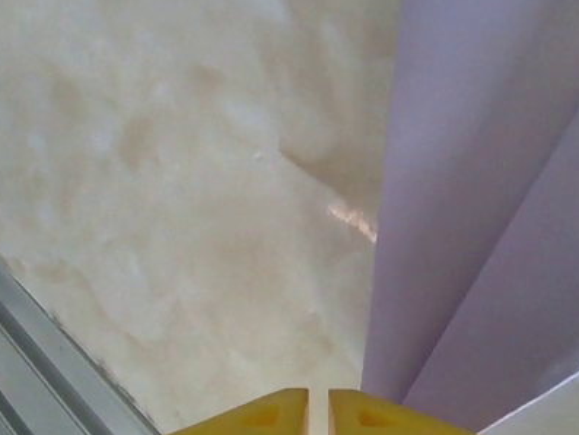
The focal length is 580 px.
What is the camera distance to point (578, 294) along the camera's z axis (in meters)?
0.089

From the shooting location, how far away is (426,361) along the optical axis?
10.6cm

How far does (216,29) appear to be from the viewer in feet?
0.429

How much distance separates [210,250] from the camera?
0.451ft

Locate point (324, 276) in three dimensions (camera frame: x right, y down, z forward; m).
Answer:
(0.007, 0.012, 0.119)

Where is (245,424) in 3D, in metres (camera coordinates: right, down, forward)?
(-0.006, 0.028, 0.078)

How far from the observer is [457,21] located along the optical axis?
97 mm

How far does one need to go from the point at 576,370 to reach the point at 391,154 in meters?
0.048

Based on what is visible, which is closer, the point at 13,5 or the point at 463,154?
the point at 463,154

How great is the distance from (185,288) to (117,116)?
5.0 cm

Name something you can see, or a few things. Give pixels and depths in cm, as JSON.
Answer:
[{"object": "paper", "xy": [535, 136], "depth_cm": 9.1}]

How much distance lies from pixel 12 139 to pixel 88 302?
61 mm

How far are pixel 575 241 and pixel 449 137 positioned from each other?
2.7 cm

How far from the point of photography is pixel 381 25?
106 millimetres

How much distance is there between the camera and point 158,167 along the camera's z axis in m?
0.146

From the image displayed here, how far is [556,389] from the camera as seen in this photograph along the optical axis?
93 mm

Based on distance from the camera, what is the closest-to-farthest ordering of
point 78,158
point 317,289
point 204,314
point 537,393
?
point 537,393 < point 317,289 < point 204,314 < point 78,158

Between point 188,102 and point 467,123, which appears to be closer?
point 467,123
